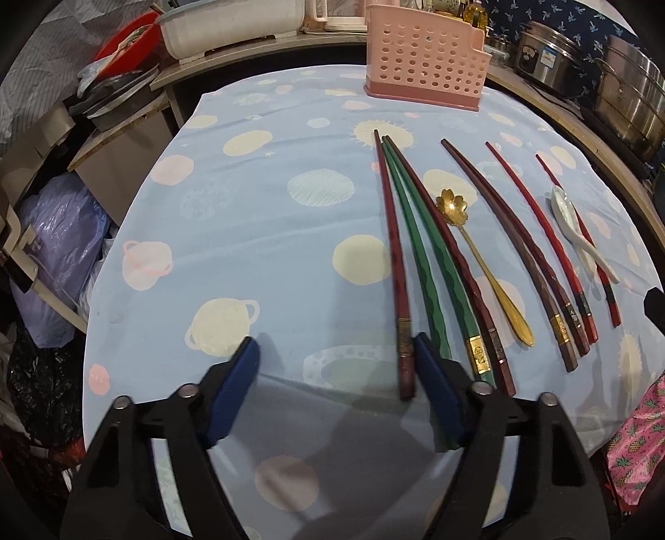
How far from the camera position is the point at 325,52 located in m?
0.487

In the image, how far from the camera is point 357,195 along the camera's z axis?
178 mm

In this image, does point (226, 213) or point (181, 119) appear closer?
point (226, 213)

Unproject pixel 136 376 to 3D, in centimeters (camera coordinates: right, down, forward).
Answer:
(-11.3, 6.1, 10.5)

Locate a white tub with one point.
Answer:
(233, 20)

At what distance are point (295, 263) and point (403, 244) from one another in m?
0.067

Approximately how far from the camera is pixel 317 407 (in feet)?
0.344

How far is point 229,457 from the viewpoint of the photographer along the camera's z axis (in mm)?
89

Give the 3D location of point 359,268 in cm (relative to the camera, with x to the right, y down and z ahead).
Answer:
(1.5, -0.1, 14.5)

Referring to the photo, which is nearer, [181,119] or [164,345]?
[164,345]

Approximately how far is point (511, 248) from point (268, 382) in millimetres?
179

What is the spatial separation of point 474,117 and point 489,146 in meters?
0.096

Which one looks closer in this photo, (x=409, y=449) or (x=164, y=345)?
(x=409, y=449)

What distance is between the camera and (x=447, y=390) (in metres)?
0.074

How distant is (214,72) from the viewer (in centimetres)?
43.1

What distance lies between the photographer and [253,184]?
18.8cm

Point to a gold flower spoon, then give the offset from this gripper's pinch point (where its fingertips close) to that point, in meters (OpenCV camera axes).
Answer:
(477, 258), offset (0.094, -0.042, 0.018)

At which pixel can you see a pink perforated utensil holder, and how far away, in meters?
(423,62), 0.247 meters

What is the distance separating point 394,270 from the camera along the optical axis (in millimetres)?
143

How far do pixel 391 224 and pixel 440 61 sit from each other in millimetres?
291
